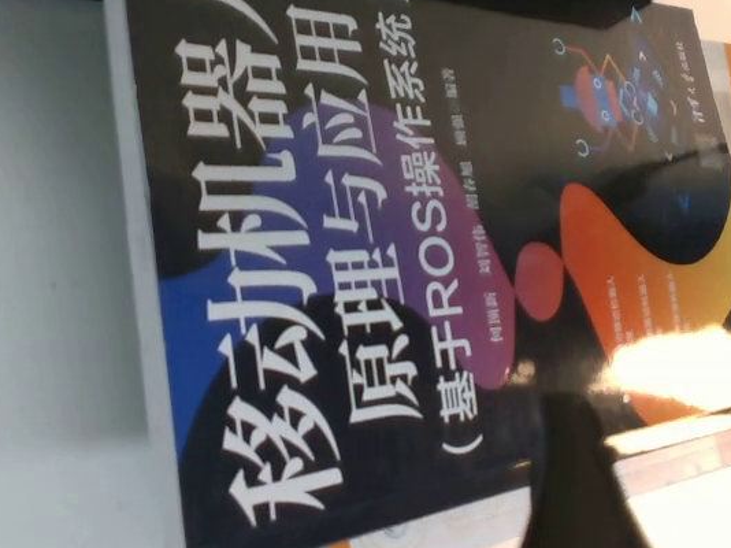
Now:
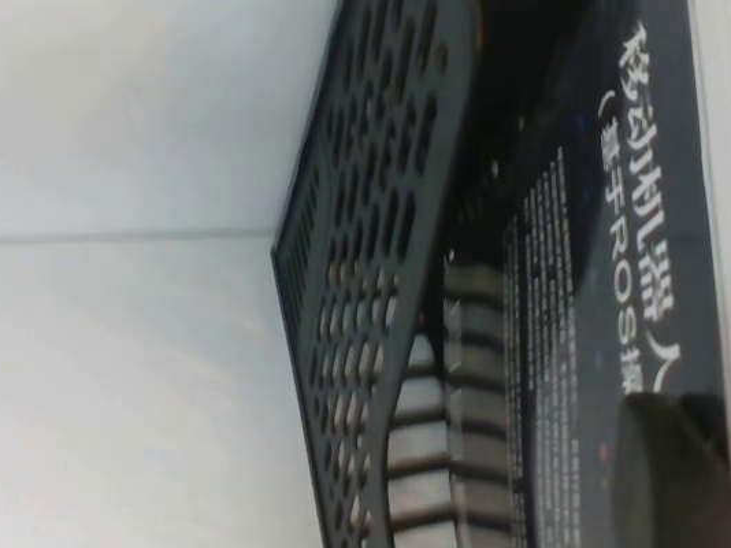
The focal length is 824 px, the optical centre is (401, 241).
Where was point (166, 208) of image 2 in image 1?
out of view
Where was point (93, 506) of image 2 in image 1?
out of view
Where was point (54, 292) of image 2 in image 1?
out of view
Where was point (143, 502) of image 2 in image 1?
out of view
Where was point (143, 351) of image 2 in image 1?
out of view
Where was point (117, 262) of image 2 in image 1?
out of view
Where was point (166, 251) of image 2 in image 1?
out of view
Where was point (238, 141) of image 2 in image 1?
out of view
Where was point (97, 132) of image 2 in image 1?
out of view
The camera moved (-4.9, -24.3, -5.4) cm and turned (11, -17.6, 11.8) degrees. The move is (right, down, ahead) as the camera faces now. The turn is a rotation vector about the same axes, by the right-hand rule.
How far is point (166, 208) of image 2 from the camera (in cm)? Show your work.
In image 1: out of view, so can't triangulate
Depth by eye ≈ 45.8 cm
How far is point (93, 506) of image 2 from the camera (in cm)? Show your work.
In image 1: out of view, so can't triangulate
Depth by eye ≈ 39.5 cm
